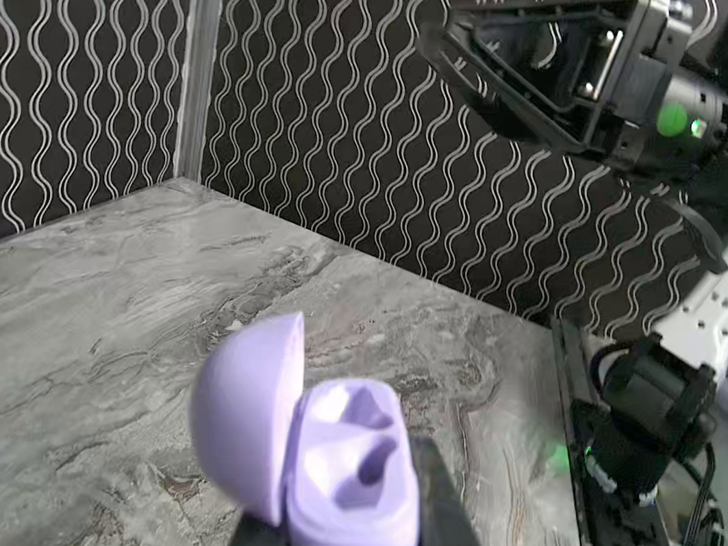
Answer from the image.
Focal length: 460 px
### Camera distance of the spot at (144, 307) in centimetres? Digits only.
54.8

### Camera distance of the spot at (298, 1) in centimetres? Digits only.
73.3

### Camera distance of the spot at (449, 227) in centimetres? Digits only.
79.1

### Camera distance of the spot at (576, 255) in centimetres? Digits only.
74.1

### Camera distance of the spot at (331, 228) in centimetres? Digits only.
87.3

